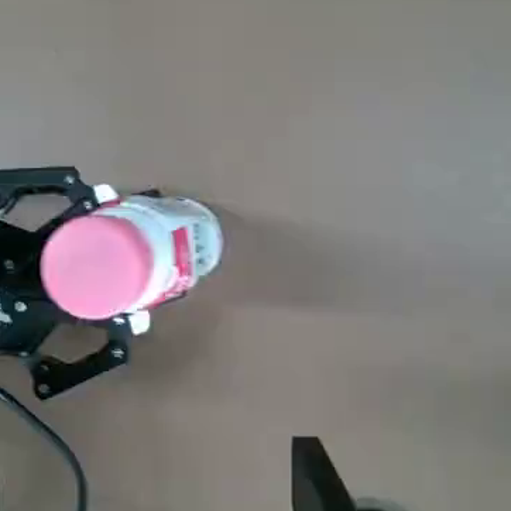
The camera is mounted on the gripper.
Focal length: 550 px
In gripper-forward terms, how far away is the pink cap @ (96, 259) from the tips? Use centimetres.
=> About 5.6 centimetres.
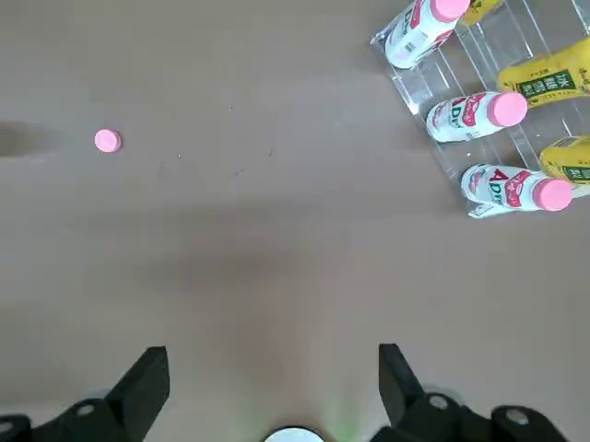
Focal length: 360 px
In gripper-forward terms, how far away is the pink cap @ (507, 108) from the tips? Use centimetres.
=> About 27.9 centimetres.
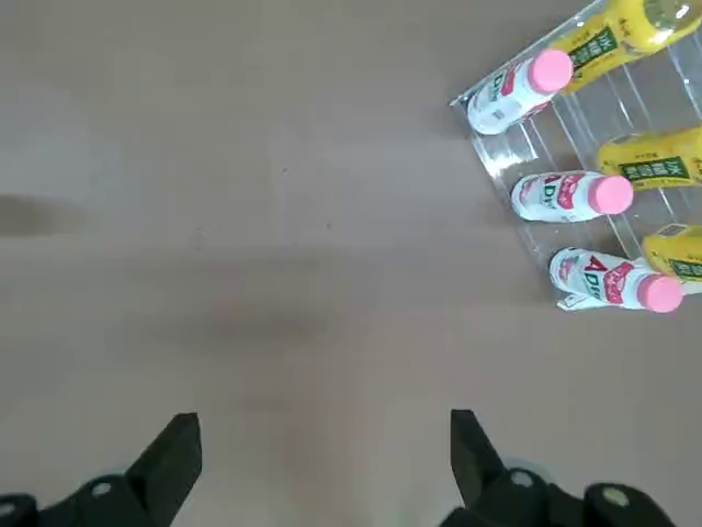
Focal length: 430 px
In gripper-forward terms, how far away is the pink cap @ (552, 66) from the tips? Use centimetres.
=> About 28.7 centimetres.
